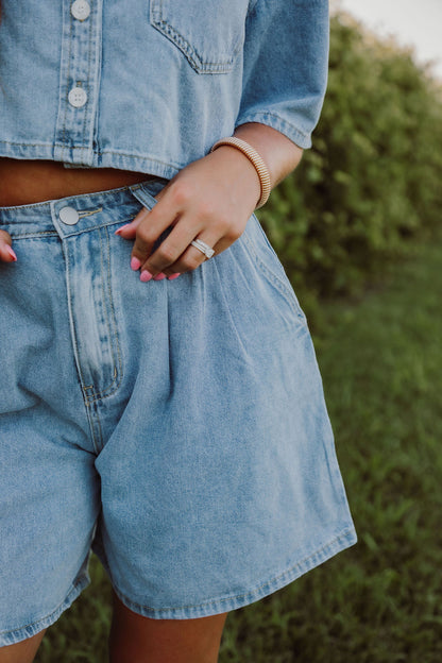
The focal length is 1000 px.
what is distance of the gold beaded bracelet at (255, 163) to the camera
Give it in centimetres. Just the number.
84.0
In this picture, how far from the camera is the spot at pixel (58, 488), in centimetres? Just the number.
82.1
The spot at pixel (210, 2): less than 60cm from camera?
no
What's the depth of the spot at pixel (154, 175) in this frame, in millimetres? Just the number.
814
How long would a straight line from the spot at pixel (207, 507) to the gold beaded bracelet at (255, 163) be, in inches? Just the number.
11.4
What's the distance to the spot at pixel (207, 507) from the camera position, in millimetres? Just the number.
824
